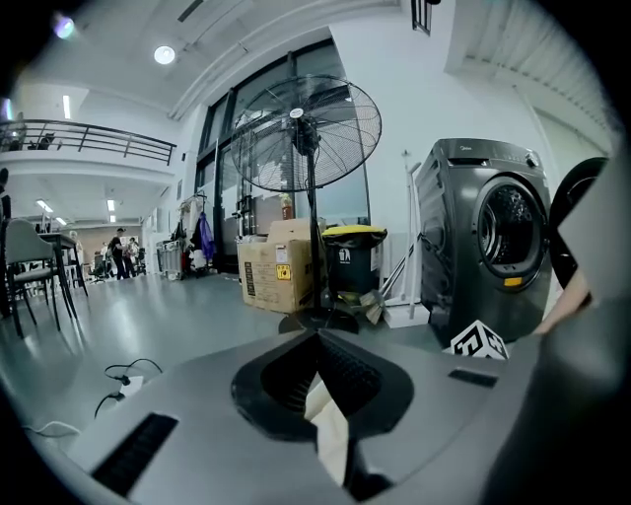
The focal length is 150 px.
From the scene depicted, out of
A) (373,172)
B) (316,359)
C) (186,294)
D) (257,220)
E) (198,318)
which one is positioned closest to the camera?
(316,359)

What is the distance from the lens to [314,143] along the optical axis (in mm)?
651

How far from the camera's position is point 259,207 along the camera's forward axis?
214.1 cm

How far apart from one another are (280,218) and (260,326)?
5.034 ft

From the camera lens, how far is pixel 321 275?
4.300 ft

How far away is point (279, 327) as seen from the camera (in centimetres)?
73.2

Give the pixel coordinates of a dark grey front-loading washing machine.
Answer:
(484, 237)

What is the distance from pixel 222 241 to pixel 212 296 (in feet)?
5.256

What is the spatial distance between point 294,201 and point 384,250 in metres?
1.270

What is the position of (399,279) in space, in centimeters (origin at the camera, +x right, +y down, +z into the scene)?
(63.3, 18.3, 100.5)

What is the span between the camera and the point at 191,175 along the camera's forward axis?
2786 mm

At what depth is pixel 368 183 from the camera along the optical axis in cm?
118.8

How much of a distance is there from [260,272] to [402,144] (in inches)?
62.96

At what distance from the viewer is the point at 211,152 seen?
2538mm

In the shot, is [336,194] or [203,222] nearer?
[336,194]

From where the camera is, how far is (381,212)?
46.16 inches

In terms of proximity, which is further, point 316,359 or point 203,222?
point 203,222

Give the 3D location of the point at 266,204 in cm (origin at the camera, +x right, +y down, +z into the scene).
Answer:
(-69.5, -73.9, 207.9)

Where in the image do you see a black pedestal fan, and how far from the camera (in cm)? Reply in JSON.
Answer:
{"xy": [310, 133], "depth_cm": 61.8}
